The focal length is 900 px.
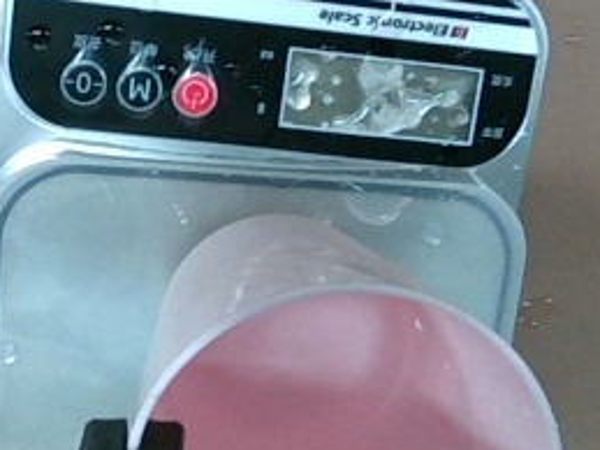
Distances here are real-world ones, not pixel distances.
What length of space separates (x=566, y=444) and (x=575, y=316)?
45mm

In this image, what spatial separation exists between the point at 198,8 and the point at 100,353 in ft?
0.307

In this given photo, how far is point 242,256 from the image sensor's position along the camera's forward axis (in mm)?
187

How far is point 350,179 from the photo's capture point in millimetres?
235

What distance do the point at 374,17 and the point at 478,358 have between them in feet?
0.329

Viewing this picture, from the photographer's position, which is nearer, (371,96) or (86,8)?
(86,8)

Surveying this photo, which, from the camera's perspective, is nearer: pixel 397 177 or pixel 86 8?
pixel 86 8

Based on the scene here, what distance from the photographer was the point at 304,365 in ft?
0.726

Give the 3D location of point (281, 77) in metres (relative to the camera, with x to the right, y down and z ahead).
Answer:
(-0.005, -0.038, 0.233)

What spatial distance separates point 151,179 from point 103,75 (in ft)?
0.098

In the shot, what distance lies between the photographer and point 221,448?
0.683ft

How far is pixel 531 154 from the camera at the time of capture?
27.9 cm

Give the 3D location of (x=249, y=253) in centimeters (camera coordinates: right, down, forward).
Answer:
(-1.1, 0.6, 18.5)

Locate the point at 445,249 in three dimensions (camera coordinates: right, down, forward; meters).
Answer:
(0.038, 0.006, 0.244)

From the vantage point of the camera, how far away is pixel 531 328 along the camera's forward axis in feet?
0.978

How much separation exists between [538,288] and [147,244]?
0.429ft

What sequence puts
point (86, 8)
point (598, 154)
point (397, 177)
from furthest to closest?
point (598, 154)
point (397, 177)
point (86, 8)

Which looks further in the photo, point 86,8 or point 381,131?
point 381,131

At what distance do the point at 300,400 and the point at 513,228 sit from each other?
2.91 inches

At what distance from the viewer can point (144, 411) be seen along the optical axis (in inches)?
5.97

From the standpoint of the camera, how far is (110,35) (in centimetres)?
22.1

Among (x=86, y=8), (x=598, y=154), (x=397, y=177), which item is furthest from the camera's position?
(x=598, y=154)

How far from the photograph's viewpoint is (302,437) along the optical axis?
215mm
